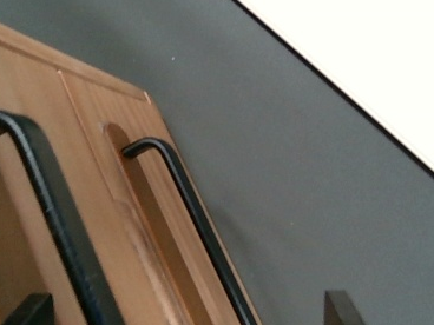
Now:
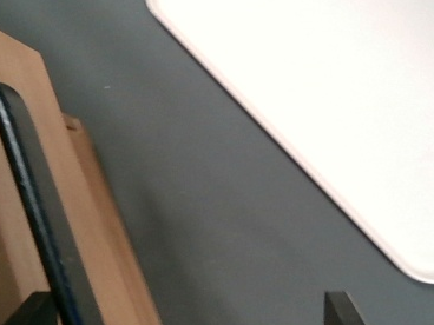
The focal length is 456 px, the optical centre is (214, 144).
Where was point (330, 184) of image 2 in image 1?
[409, 139]
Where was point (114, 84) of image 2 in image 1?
[180, 55]
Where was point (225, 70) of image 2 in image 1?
[293, 32]
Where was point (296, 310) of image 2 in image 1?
[381, 266]
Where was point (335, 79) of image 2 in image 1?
[408, 33]
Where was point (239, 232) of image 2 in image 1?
[318, 193]
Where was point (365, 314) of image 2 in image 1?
out of view
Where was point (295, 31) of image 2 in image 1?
out of view
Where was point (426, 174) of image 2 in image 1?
out of view
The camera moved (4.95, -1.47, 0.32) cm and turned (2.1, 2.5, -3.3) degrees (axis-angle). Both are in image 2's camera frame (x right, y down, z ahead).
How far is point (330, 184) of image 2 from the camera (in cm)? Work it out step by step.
Match in image 1: (409, 139)
Lens distortion: small
Corrected for the turn = (409, 139) rotated by (-2.1, -2.5, 3.3) degrees = (386, 166)
Shift in x = 386 - 330 = 56 px
Pixels from centre = 386 - 214 = 172 px
Depth = (focal length * move right - pixels from centre * move ahead) / shift = (456 * 4.95 - 172 * 0.32) / 56 = (2257.2 - 55.04) / 56 = 2202.16 / 56 = 39.3 cm
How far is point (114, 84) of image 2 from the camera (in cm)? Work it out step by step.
Match in image 1: (180, 55)
Lens distortion: small
Corrected for the turn = (180, 55) rotated by (-2.1, -2.5, 3.3) degrees = (165, 70)
Shift in x = 165 - 114 = 51 px
Pixels from centre = 165 - 214 = -49 px
Depth = (focal length * move right - pixels from centre * move ahead) / shift = (456 * 4.95 - (-49) * 0.32) / 51 = (2257.2 - (-15.68)) / 51 = 2272.88 / 51 = 44.6 cm
